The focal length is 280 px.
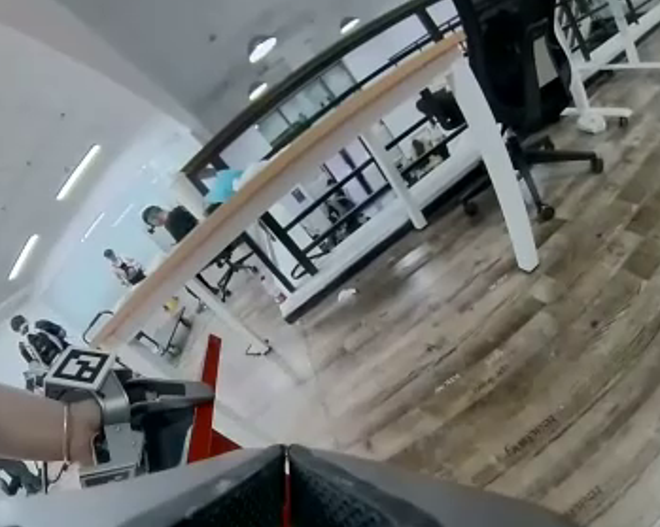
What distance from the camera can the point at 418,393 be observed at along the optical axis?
0.821 metres

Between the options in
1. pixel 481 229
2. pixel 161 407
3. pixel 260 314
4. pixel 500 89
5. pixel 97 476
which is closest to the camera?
pixel 97 476

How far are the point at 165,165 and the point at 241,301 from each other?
13.848 feet

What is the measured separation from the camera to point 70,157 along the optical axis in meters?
3.962

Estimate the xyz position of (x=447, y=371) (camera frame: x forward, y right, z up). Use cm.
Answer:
(82.9, 37.0, -32.2)

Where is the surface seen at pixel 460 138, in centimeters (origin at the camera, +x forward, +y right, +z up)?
(188.1, 89.3, 85.9)

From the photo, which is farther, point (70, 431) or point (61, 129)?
point (61, 129)

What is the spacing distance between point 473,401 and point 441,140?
1528mm

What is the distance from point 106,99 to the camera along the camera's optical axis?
3765 mm

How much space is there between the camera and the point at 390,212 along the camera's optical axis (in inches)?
68.74

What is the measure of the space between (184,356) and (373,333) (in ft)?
6.522

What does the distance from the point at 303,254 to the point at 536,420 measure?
4.271ft

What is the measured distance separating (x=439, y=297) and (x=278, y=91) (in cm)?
120.1

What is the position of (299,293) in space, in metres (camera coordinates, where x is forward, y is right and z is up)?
(1.622, -0.171, -0.171)

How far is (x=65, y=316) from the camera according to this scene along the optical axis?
4388 mm

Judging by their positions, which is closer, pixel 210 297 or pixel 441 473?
pixel 441 473

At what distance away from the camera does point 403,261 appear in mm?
1430

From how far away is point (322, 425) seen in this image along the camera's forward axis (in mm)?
915

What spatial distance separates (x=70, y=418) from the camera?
7.27 inches

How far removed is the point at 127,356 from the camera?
2.001 ft

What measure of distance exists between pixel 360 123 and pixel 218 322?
7.366 feet

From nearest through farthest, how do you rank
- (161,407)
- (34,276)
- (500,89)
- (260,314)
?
(161,407)
(500,89)
(260,314)
(34,276)

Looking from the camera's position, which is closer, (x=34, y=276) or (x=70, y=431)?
(x=70, y=431)
